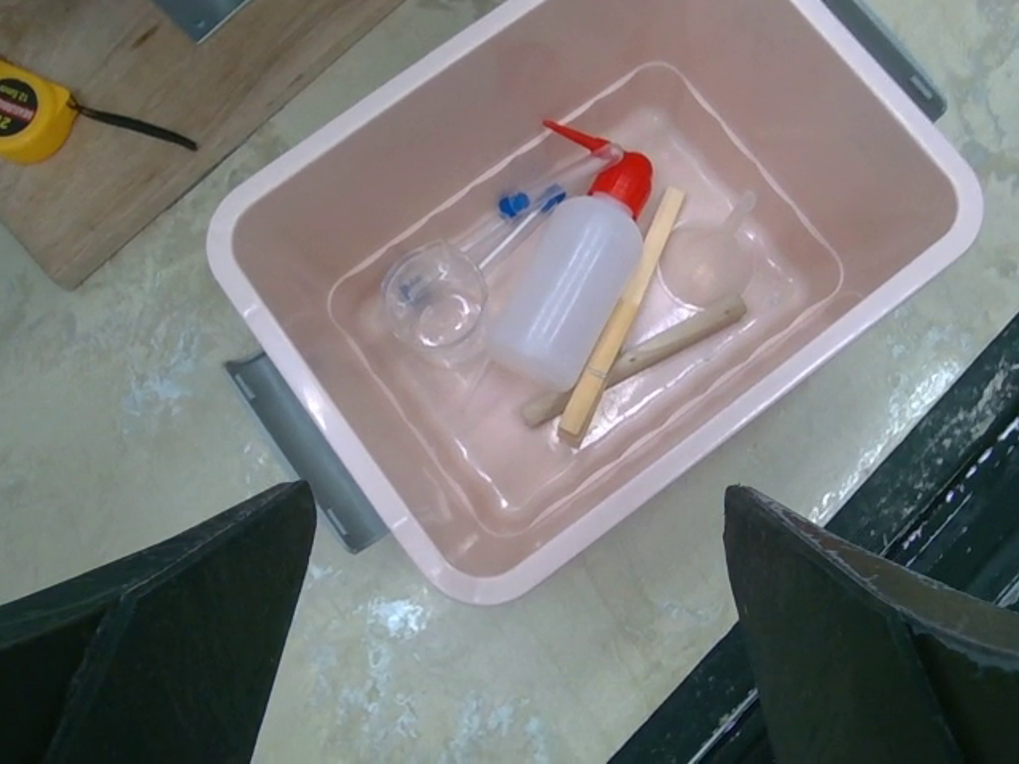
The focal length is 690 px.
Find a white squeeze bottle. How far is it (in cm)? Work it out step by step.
Pixel: (572, 282)
Endpoints: (523, 373), (637, 153)
Size in the image = √((637 - 523)² + (373 - 153)²) = 248 px
Actual size ≈ 14.8 cm
Distance = focal length × actual size / size in the image = 690 × 14.8 / 248 = 41.2 cm
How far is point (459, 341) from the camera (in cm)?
43.4
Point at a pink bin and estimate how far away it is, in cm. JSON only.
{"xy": [736, 86], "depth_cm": 38.0}
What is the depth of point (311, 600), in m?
0.413
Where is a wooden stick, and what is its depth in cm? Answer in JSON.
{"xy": [585, 397], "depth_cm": 39.5}
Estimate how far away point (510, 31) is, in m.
0.311
